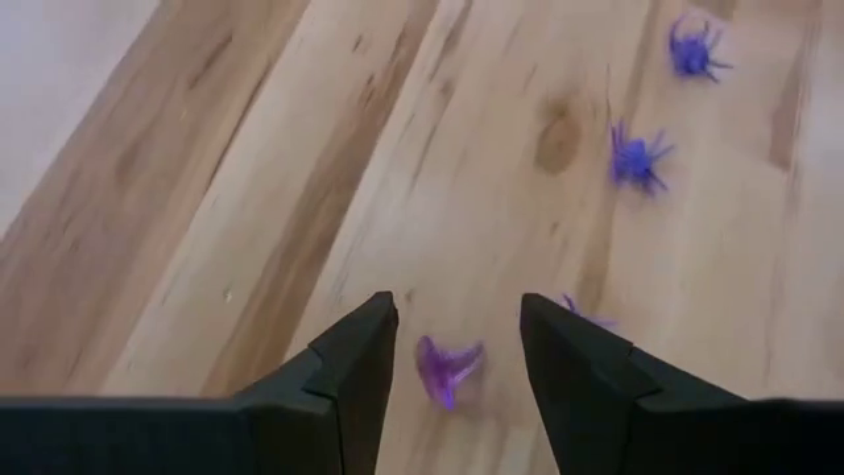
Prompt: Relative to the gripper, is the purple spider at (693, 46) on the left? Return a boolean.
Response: false

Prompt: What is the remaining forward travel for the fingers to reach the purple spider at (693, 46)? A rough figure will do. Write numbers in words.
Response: twelve centimetres

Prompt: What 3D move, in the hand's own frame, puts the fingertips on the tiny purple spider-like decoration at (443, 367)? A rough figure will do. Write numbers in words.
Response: zero centimetres left, three centimetres down and two centimetres forward

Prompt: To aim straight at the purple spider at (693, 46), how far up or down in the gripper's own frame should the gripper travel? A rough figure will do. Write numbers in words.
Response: seven centimetres up

